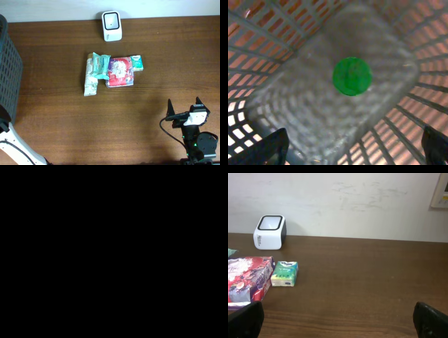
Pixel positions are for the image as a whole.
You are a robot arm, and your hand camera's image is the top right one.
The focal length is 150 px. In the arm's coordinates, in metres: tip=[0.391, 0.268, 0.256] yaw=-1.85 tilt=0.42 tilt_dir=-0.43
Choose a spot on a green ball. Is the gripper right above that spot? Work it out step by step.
Green ball: pixel (352, 76)
Spot straight below the gripper: (348, 94)
Offset right in the picture ~ 0.004 m
Offset up in the picture ~ 0.039 m
Picture right, in the arm's axes = (cos(yaw), sin(yaw)) = (cos(-1.85), sin(-1.85)) = (-0.276, -0.961)
Picture up, in the arm's axes = (-sin(yaw), cos(yaw)) = (0.961, -0.276)
Move = offset right * picture right + offset up * picture up = 0.004 * (-0.276, -0.961) + 0.039 * (0.961, -0.276) = (0.036, -0.015) m
Goal = tip + move = (0.391, 0.268) + (0.036, -0.015) = (0.427, 0.253) m
Distance to move = sqrt(0.036**2 + (-0.015)**2) = 0.039 m
Lined up (within 0.02 m)? 0.039 >= 0.02, so no
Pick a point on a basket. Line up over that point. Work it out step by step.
Basket: pixel (447, 68)
Spot straight below the gripper: (348, 94)
Offset right in the picture ~ 0.169 m
Offset up in the picture ~ 0.053 m
Picture right, in the arm's axes = (cos(yaw), sin(yaw)) = (cos(-1.85), sin(-1.85)) = (-0.276, -0.961)
Picture up, in the arm's axes = (-sin(yaw), cos(yaw)) = (0.961, -0.276)
Move = offset right * picture right + offset up * picture up = 0.169 * (-0.276, -0.961) + 0.053 * (0.961, -0.276) = (0.004, -0.177) m
Goal = tip + move = (0.391, 0.268) + (0.004, -0.177) = (0.395, 0.091) m
Distance to move = sqrt(0.004**2 + (-0.177)**2) = 0.177 m
Lined up before the move (within 0.02 m)? 0.177 >= 0.02, so no
